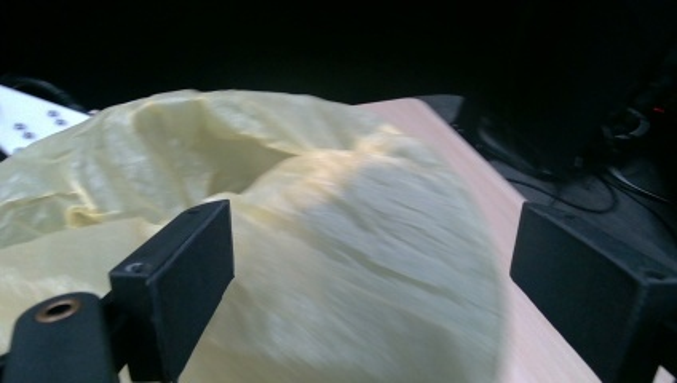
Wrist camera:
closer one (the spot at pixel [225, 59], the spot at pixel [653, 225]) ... The spot at pixel [225, 59]
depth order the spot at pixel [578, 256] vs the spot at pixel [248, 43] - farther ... The spot at pixel [248, 43]
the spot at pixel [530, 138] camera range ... 153.2 cm
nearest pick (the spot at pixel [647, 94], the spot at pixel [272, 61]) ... The spot at pixel [272, 61]
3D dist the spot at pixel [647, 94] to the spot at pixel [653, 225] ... 57.6 cm
